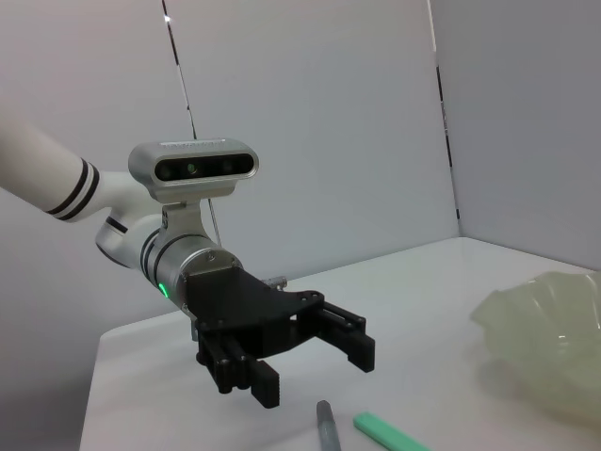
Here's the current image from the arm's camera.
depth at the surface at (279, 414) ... 50.1 cm
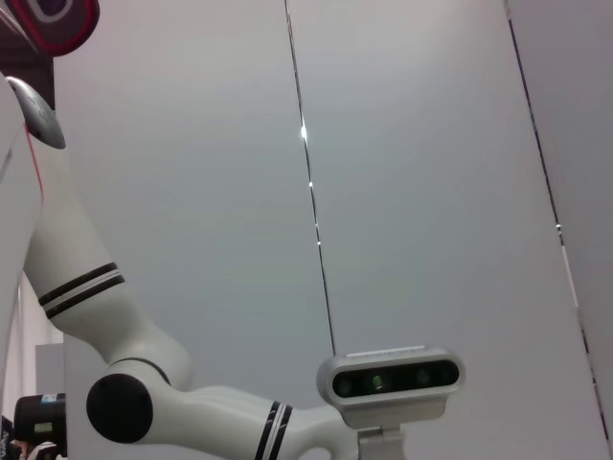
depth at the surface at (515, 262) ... 95.1 cm
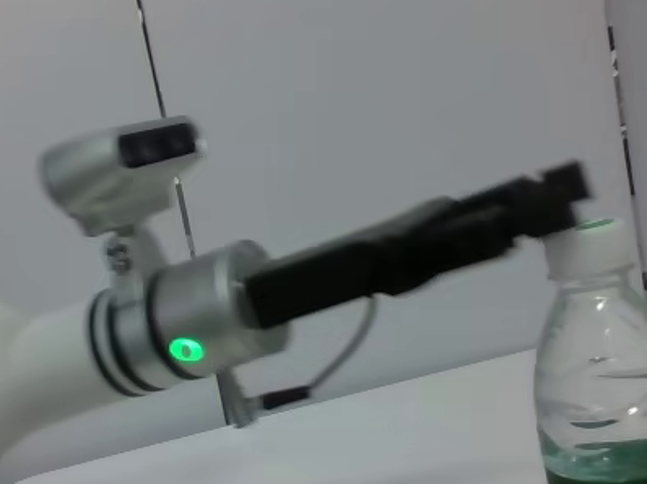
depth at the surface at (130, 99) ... 80.8 cm
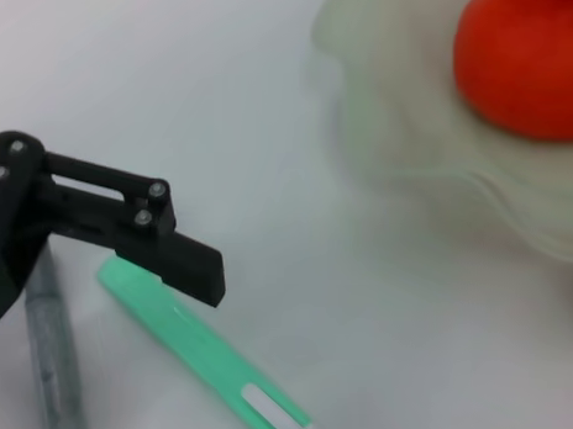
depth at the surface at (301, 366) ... 27.1 cm
